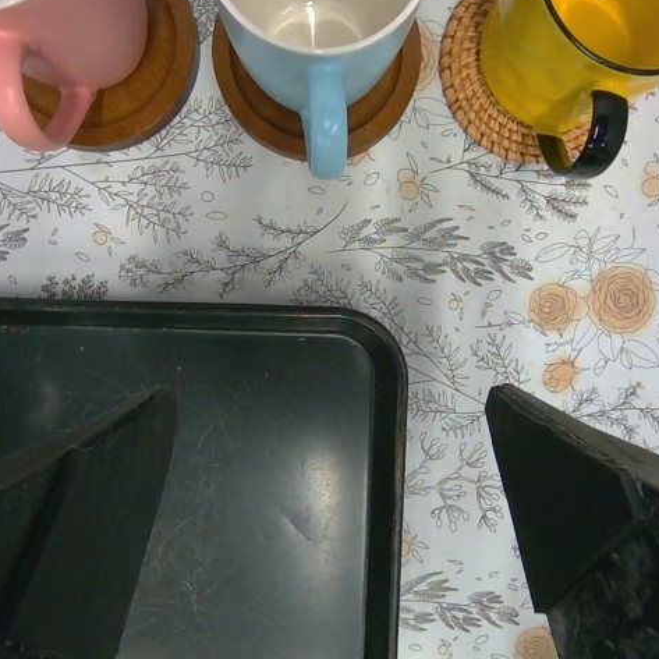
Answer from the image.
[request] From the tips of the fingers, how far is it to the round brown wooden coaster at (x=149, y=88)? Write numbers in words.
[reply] Twenty-two centimetres
